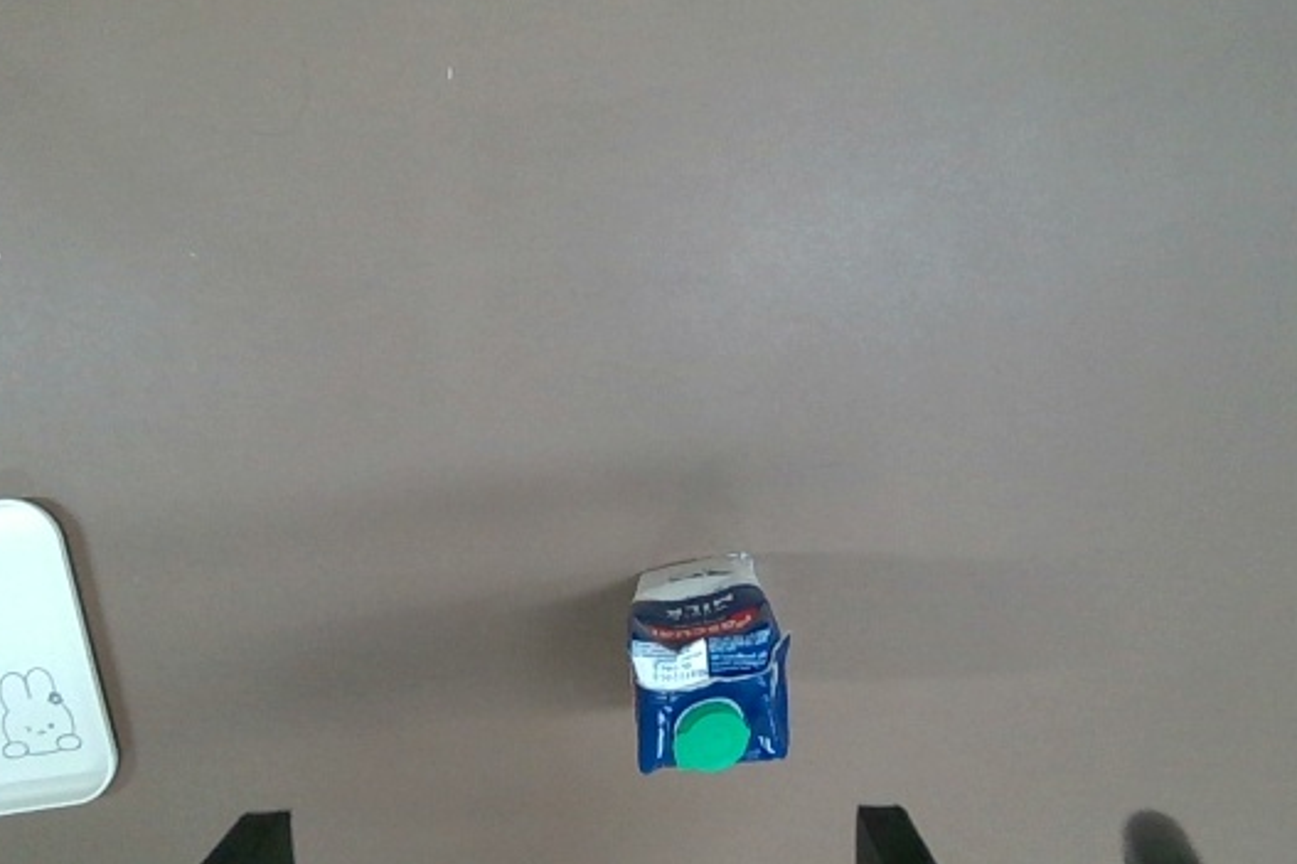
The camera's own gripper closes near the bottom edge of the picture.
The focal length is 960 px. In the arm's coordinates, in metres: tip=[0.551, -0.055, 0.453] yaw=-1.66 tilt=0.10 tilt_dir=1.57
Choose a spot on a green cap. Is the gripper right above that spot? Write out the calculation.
Green cap: at (712, 729)
Where the gripper would land: (682, 480)
Error right in the image ≈ 0.021 m
Error up in the image ≈ -0.084 m
Image right, in the arm's axes = (cos(yaw), sin(yaw)) = (cos(-1.66), sin(-1.66)) = (-0.089, -0.996)
Image up, in the arm's axes = (-sin(yaw), cos(yaw)) = (0.996, -0.089)
Move = error right * image right + error up * image up = 0.021 * (-0.089, -0.996) + (-0.084) * (0.996, -0.089) = (-0.086, -0.013) m
Goal = tip + move = (0.551, -0.055) + (-0.086, -0.013) = (0.465, -0.068) m
Length of the move = sqrt((-0.086)^2 + (-0.013)^2) = 0.087 m
Lined up (within 0.02 m)? 0.087 >= 0.02, so no
